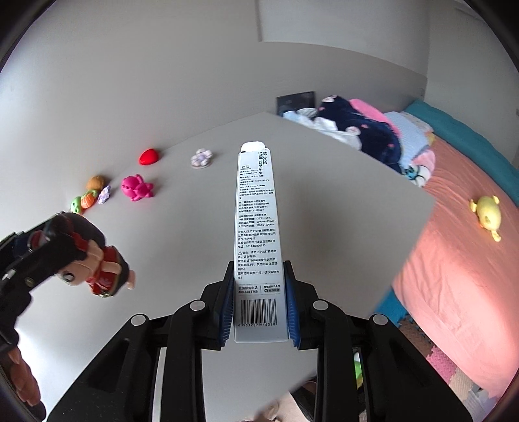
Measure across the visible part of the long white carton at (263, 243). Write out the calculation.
Real span ≈ 2.6 cm
Edge pixels: (234, 247), (280, 242)
Span in pixels = √((280 − 234)² + (247 − 242)²) = 46 px
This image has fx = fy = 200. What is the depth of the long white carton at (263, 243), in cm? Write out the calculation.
Distance from the camera = focal length × real span ÷ span in pixels = 200 × 2.6 ÷ 46 = 11.3 cm
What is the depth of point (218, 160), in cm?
35.2
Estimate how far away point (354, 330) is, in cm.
6.6
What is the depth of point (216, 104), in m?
0.425
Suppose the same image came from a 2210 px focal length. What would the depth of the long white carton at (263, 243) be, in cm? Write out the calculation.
Distance from the camera = focal length × real span ÷ span in pixels = 2210 × 2.6 ÷ 46 = 124.9 cm
